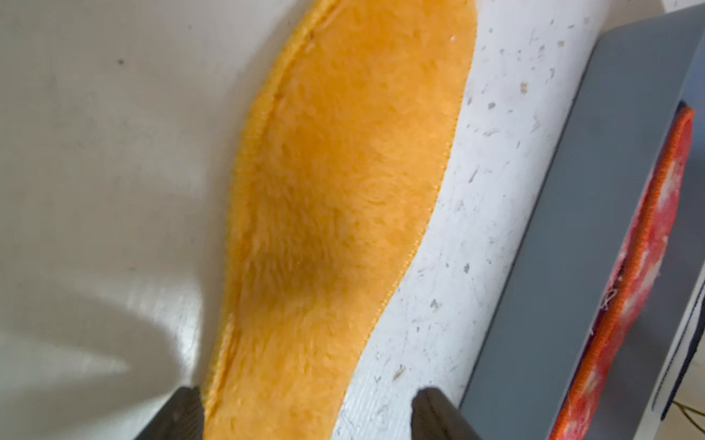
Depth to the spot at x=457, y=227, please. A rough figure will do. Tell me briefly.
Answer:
Its depth is about 0.16 metres.
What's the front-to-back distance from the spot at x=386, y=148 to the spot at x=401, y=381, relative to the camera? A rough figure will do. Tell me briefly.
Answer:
The spot at x=401, y=381 sits 0.05 metres further back.
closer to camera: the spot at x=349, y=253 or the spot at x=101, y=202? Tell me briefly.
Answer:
The spot at x=101, y=202, by the look of it.
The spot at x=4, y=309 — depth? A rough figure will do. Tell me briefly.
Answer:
Roughly 0.07 metres from the viewpoint.
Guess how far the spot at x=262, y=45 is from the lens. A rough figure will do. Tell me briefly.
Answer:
It's roughly 0.09 metres from the lens.
